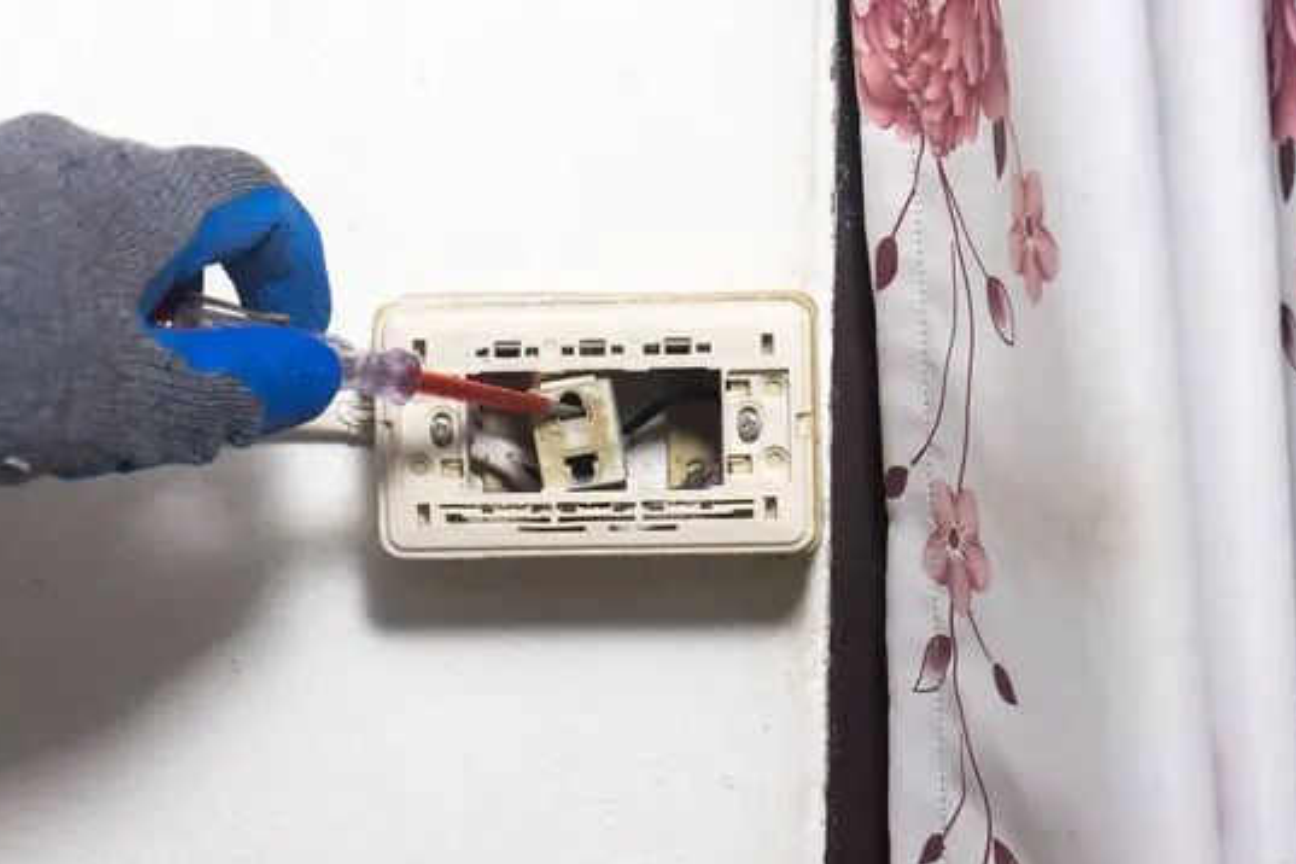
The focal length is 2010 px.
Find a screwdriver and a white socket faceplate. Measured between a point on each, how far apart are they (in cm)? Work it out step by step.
Screwdriver: at (370, 368), depth ≈ 53.6 cm
White socket faceplate: at (606, 346), depth ≈ 54.7 cm
Offset across the image ≈ 6.3 cm
Depth offset = 54.7 - 53.6 = 1.1 cm
Distance = sqrt(offset across the image^2 + depth offset^2) = sqrt(6.3^2 + 1.1^2) = 6.4 cm
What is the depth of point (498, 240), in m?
0.567
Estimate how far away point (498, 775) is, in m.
0.574
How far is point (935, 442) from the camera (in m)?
0.550
